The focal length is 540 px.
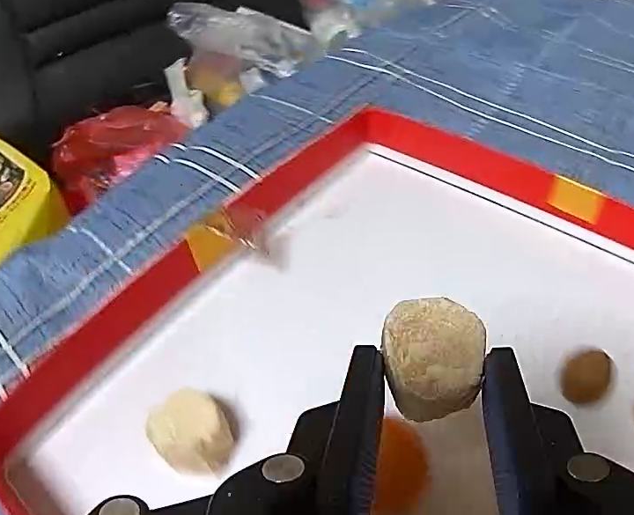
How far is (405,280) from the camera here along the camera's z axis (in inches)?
9.21

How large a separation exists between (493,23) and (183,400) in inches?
15.78

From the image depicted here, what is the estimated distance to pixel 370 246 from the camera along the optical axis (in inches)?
9.83

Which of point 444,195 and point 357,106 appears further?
point 357,106

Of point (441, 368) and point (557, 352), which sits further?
point (557, 352)

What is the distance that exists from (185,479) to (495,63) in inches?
13.54

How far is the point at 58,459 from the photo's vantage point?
18.0 cm

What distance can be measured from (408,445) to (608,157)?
0.762ft

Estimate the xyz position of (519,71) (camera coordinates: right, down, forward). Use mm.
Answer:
(145, -137, 360)

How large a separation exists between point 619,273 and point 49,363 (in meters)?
0.25

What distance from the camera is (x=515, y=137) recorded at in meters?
0.31

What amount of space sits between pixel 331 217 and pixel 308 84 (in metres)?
0.13

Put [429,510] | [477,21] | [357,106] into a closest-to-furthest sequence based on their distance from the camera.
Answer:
[429,510]
[357,106]
[477,21]

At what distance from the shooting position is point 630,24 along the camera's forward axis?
16.86 inches

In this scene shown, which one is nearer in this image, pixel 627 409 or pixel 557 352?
pixel 627 409

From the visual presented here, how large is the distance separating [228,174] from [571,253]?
18.0 cm

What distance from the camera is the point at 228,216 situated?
0.23m

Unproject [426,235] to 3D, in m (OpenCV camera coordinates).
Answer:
(0.052, -0.010, 0.253)

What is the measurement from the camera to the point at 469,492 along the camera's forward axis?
166 millimetres

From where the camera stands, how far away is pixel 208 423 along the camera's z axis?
0.565 ft

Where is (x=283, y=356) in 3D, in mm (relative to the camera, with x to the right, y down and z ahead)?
(-14, 39, 211)

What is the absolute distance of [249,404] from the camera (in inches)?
7.75

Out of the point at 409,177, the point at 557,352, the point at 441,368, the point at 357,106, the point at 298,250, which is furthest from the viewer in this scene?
the point at 357,106
